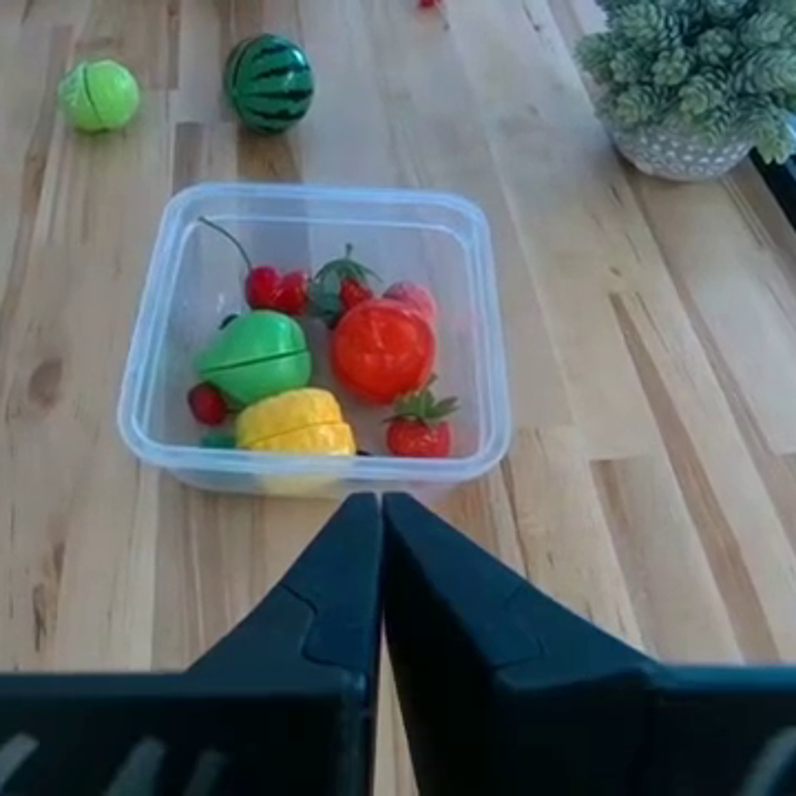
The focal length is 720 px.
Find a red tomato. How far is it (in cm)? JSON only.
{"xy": [381, 341], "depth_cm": 36.1}
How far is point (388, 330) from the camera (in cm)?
36.2
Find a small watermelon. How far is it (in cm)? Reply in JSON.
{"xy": [268, 80], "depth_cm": 47.7}
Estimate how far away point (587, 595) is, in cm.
33.4
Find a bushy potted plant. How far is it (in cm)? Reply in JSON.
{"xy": [706, 67], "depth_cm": 40.1}
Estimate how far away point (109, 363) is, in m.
0.40
